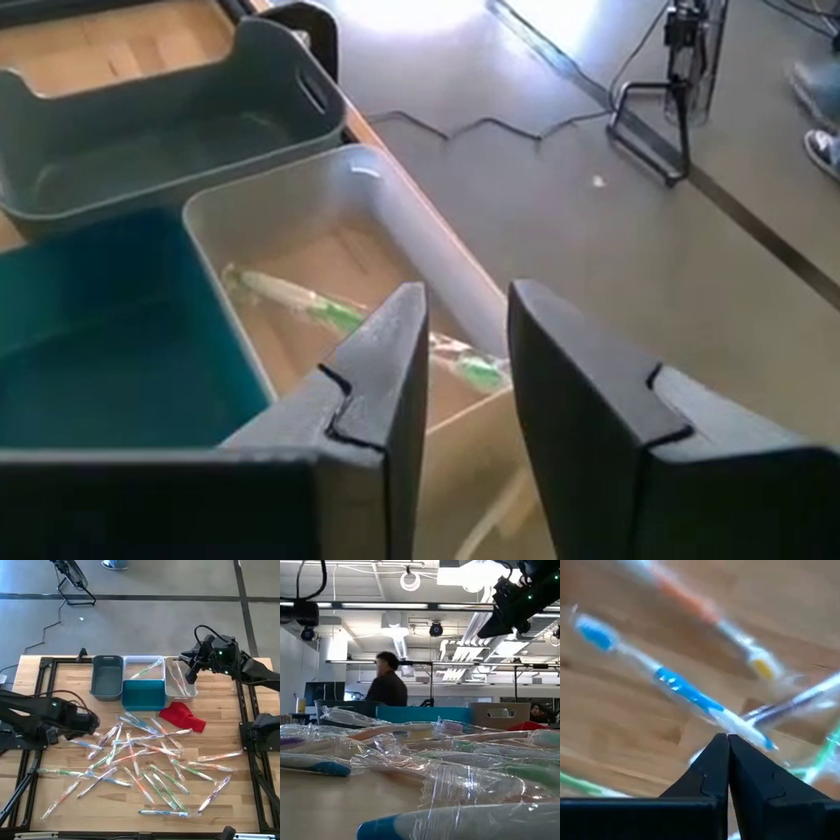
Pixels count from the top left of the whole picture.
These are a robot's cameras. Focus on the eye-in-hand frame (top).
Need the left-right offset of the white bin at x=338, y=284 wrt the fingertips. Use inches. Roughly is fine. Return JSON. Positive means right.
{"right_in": -2}
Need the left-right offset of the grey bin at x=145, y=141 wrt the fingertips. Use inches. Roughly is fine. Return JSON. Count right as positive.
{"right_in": -8}
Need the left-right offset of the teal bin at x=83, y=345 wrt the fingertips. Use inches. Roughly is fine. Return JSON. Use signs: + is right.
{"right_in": -8}
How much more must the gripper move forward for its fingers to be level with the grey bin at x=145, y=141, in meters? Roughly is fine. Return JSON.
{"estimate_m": 0.37}
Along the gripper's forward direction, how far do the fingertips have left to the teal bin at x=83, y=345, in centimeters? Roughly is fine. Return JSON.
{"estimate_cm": 22}
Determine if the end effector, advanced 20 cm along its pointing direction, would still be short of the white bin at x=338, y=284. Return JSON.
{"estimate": true}
